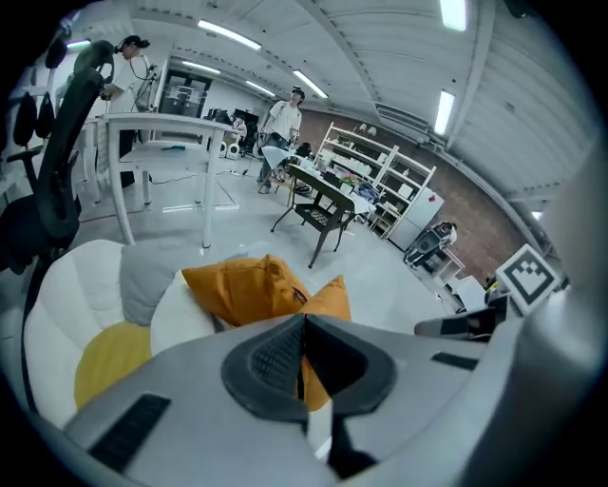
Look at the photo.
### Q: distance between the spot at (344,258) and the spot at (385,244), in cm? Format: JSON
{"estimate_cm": 173.9}

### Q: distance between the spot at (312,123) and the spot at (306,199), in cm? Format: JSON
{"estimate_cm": 372.7}

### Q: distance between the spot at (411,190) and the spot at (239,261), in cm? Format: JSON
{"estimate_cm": 381.0}

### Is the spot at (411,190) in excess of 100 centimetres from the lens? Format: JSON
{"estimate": true}

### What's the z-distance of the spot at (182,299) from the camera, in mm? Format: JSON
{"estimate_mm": 391}

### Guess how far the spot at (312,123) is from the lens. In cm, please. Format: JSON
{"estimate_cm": 429.0}

